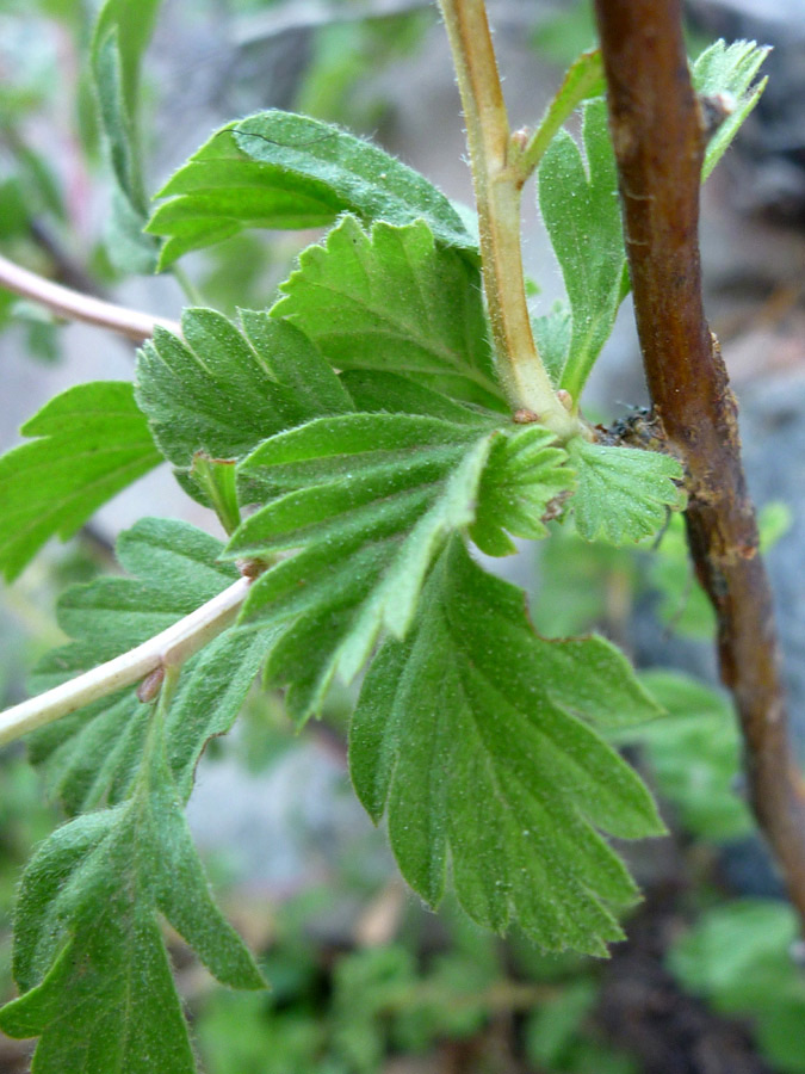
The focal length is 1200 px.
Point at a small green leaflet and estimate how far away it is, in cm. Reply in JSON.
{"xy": [503, 760], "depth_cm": 8.5}
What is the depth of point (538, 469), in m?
0.08
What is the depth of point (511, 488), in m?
0.08
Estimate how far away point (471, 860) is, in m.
0.09
